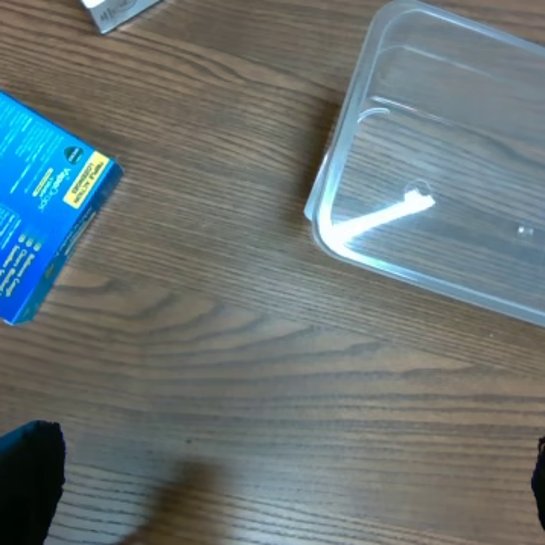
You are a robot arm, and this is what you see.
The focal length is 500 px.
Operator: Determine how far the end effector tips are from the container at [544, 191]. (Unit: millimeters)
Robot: Measured from the fingertips, the container at [544, 191] is 326 millimeters away.
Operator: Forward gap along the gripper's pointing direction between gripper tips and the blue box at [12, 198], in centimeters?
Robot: The forward offset of the blue box at [12, 198] from the gripper's fingertips along the gripper's pointing direction is 20.1 centimeters.
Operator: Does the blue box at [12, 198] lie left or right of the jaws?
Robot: The lateral correction needed for the blue box at [12, 198] is to the left.
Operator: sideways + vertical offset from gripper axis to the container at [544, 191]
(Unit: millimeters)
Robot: To line the gripper up with the container at [544, 191] in its own frame, it should move 177 millimeters right and 28 millimeters down.
